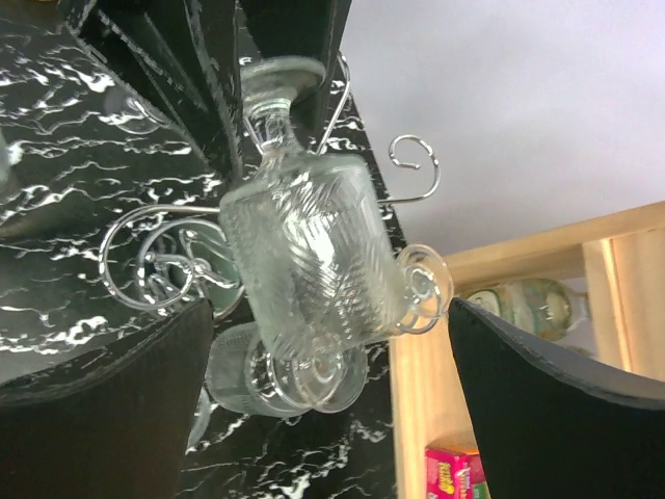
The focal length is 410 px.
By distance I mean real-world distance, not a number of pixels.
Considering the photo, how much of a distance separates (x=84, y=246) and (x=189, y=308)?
438 mm

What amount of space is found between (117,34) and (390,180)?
629mm

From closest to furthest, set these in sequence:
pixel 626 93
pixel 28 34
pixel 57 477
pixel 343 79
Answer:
1. pixel 57 477
2. pixel 626 93
3. pixel 28 34
4. pixel 343 79

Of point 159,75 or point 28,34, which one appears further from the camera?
point 28,34

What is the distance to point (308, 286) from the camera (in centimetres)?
15.3

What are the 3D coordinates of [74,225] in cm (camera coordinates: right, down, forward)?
(-31.3, -3.4, 48.1)

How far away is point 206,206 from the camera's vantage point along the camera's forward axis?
0.57 meters

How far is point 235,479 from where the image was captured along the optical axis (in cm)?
52.2

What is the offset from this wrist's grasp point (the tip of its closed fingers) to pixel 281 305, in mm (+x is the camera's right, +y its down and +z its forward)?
(-20, 1, 10)

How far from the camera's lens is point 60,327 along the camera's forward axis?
45.5cm

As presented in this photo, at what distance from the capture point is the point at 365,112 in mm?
745

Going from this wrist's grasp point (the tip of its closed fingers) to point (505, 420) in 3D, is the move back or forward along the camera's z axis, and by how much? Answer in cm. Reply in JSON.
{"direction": "back", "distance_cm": 5.1}

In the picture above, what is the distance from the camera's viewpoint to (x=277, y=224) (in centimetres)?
15.1

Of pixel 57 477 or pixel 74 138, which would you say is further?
pixel 74 138

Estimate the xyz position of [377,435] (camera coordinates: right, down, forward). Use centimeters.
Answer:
(6.5, 28.9, 64.7)

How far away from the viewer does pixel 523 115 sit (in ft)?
1.70

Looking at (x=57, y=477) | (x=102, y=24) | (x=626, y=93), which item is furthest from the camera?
(x=626, y=93)

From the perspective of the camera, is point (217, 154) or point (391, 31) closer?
point (217, 154)

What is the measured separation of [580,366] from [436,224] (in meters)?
0.62

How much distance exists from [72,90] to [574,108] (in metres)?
0.61

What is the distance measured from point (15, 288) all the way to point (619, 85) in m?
0.69

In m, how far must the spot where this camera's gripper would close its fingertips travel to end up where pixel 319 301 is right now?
0.007

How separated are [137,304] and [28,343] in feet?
0.37

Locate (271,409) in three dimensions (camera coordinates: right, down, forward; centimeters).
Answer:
(-4.1, 9.8, 25.5)

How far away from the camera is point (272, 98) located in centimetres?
17.1

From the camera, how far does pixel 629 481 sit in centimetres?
6.1

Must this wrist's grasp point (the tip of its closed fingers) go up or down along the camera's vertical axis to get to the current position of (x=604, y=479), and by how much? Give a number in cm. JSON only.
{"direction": "down", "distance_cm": 1.8}
